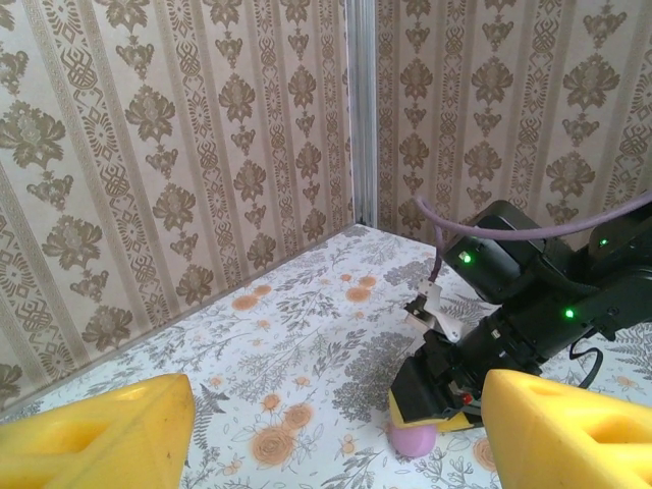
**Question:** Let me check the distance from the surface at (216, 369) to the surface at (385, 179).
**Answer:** My estimate is 54.1 cm.

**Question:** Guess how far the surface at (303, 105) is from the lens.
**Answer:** Looks like 72.3 cm.

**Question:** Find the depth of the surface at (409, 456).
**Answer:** The depth is 38.4 cm.

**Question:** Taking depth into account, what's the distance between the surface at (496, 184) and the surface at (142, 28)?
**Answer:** roughly 59.4 cm

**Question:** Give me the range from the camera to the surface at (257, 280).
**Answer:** Depth: 69.4 cm.

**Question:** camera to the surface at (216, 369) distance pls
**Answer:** Close to 50.8 cm.

